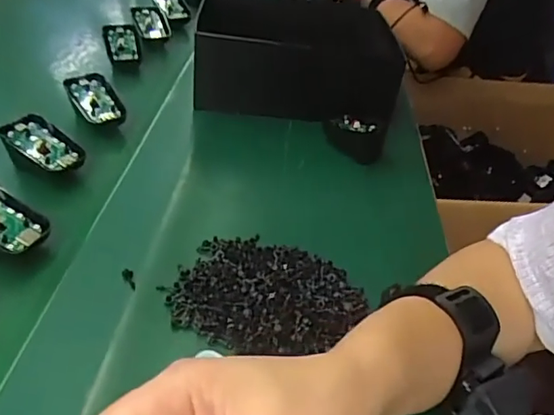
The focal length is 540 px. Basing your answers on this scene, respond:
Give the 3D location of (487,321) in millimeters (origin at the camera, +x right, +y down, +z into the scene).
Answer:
(116, 63, 287)

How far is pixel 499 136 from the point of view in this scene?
3.239ft

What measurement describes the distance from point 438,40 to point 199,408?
734mm

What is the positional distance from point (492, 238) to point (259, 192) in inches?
8.80

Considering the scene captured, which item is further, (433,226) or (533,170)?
(533,170)

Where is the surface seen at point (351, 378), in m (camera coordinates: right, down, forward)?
(0.031, 0.071, 0.218)

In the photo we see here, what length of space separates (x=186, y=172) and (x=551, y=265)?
32.0cm

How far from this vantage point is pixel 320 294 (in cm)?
38.7

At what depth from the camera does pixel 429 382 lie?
26.4 cm

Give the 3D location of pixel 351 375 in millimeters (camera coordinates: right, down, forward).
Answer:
(31, 70, 219)

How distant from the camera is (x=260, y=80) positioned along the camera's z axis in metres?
0.619

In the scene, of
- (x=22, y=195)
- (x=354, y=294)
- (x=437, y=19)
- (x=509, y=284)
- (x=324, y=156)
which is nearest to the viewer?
(x=509, y=284)

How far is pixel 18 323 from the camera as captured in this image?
0.377m

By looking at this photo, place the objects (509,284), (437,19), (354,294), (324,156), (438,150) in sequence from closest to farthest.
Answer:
(509,284) < (354,294) < (324,156) < (437,19) < (438,150)

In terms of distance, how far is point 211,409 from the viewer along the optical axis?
197 mm

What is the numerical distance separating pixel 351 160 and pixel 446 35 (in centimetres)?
36.6

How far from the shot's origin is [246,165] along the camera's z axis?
0.525 metres

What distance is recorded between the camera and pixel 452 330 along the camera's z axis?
10.71 inches

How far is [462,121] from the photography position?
3.189 feet

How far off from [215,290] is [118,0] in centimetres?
113.8

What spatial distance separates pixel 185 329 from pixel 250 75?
1.120 ft

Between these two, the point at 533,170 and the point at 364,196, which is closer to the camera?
the point at 364,196

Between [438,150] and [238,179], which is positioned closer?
[238,179]
